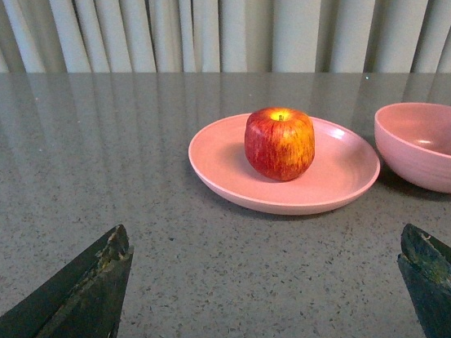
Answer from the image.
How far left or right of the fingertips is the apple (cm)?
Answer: 3.7 centimetres to the right
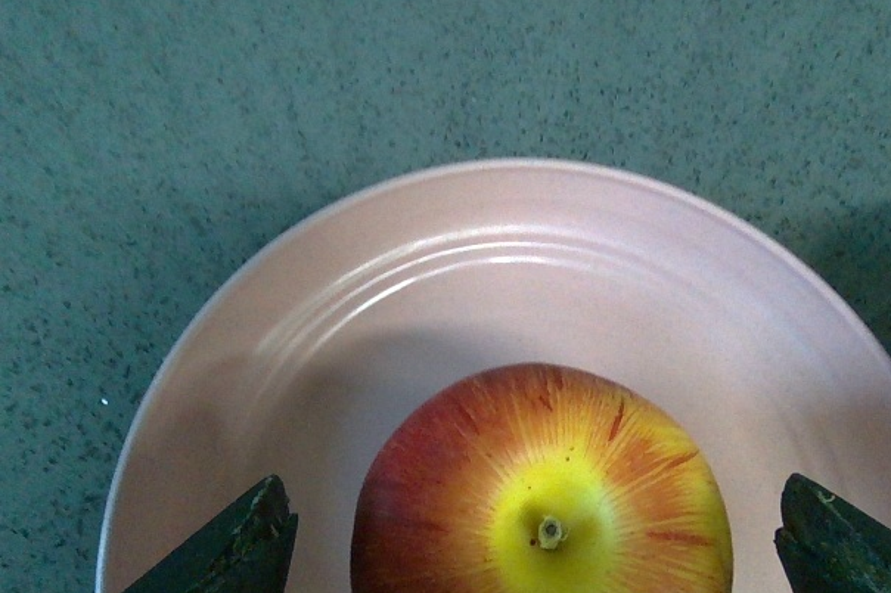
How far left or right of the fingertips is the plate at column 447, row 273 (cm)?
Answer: 1.6 centimetres to the left
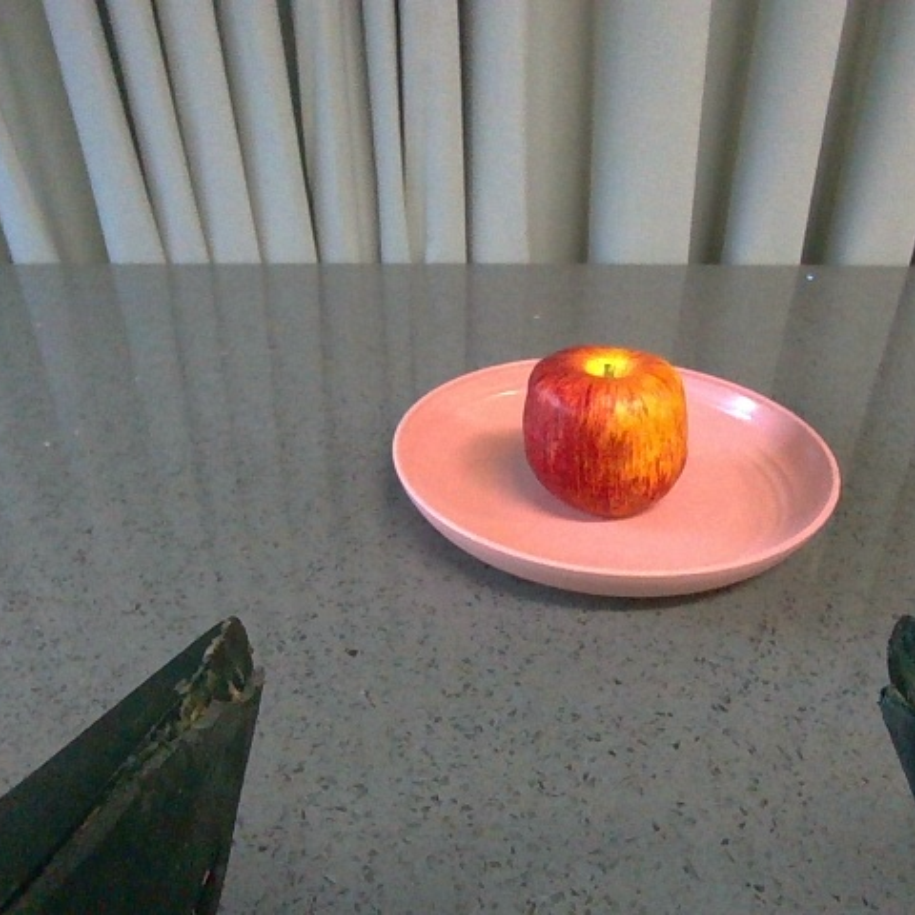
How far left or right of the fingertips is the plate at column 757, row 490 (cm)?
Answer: 11.6 centimetres to the right
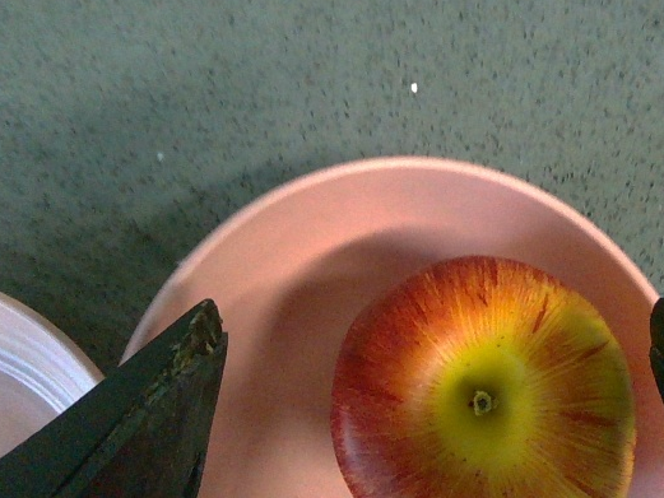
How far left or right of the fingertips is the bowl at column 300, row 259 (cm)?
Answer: 3.2 centimetres to the left
